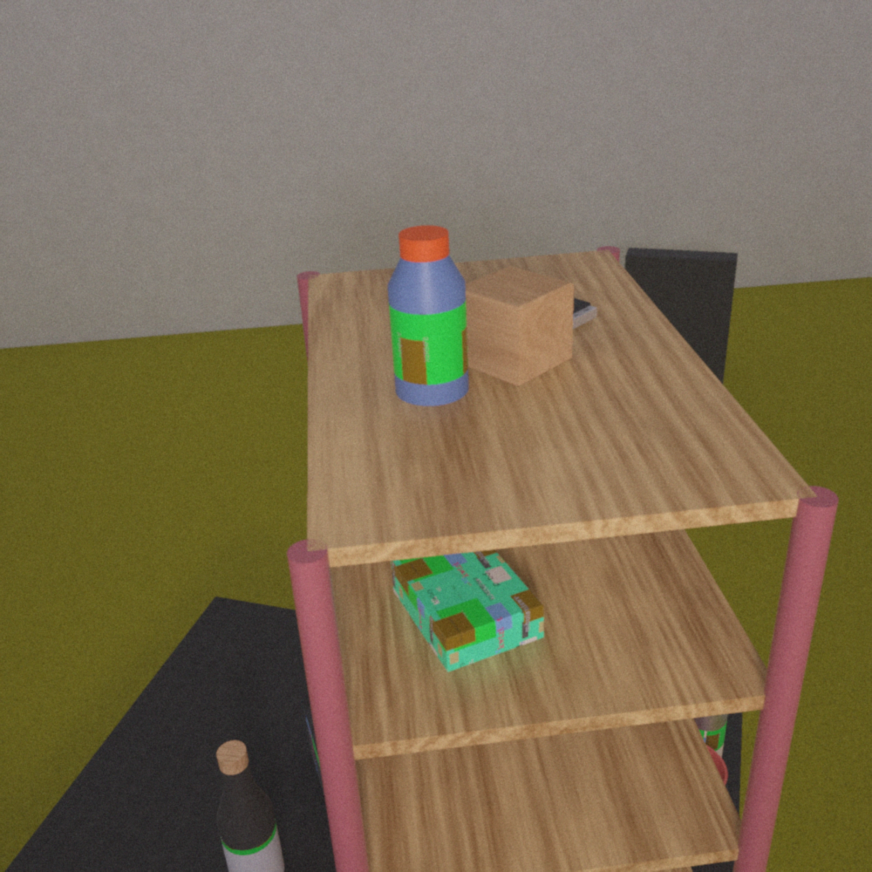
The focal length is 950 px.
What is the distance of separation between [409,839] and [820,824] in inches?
60.00

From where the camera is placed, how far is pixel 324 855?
44.48 inches

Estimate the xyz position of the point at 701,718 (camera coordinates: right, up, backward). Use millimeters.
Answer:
(320, -341, -1143)

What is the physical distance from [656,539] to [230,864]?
2.103 feet

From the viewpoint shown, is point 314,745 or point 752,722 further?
point 752,722

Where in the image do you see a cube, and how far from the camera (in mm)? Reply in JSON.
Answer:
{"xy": [518, 324], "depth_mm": 592}

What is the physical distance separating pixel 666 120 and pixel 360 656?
3.735m

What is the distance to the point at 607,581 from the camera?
25.92 inches

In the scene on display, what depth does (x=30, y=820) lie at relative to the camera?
1962 millimetres

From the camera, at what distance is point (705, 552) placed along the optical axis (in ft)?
8.641

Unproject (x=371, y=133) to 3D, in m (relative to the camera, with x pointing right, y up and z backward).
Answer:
(-0.261, 1.214, -3.816)

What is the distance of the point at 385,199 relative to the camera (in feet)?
12.964

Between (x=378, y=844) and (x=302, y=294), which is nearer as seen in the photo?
(x=378, y=844)

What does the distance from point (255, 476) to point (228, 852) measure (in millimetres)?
2129

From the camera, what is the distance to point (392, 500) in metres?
0.508

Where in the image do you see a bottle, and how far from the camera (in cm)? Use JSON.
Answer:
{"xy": [428, 320], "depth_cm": 56.9}

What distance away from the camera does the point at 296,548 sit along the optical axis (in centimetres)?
47.4

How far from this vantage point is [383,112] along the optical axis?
3780 mm

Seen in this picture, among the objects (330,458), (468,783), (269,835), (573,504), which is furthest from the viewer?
(269,835)
